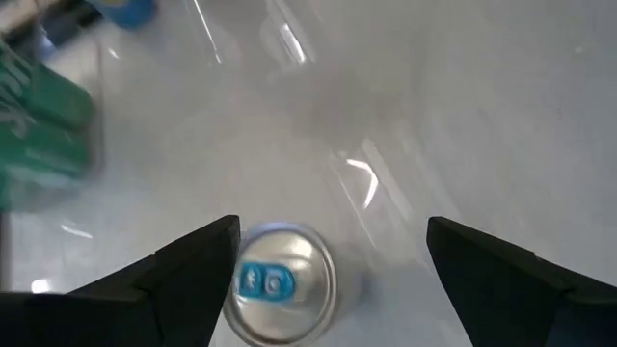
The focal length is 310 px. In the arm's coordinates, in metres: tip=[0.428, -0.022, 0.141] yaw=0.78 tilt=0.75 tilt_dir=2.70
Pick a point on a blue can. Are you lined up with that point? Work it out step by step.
Blue can: at (129, 13)
Where the gripper would land if lowered vertically: (382, 261)
Error right in the picture ≈ -0.288 m
Error up in the picture ≈ 0.309 m
Picture right, in the arm's axes = (cos(yaw), sin(yaw)) = (cos(0.78), sin(0.78)) = (0.711, 0.703)
Picture up, in the arm's axes = (-sin(yaw), cos(yaw)) = (-0.703, 0.711)
Move = error right × picture right + error up × picture up = -0.288 × (0.711, 0.703) + 0.309 × (-0.703, 0.711) = (-0.422, 0.017) m
Target = tip + move = (0.428, -0.022) + (-0.422, 0.017) = (0.006, -0.005) m
Length of the move = √((-0.422)² + 0.017²) = 0.422 m
Lined up (within 0.02 m)? 0.422 ≥ 0.02, so no
